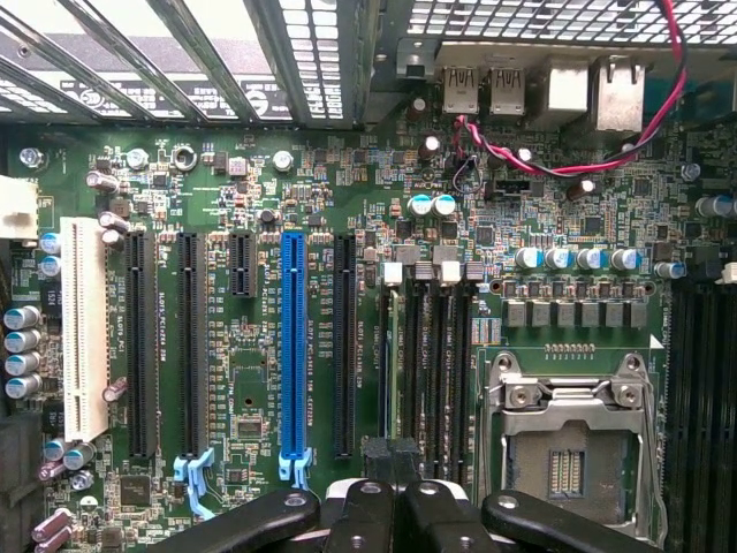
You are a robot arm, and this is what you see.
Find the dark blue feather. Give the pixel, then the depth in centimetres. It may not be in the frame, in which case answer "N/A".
N/A
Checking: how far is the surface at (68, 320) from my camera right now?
16.9 cm
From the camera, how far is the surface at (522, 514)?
8.8 cm
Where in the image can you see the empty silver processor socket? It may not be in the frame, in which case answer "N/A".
(570, 444)
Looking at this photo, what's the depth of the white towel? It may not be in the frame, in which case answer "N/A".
N/A
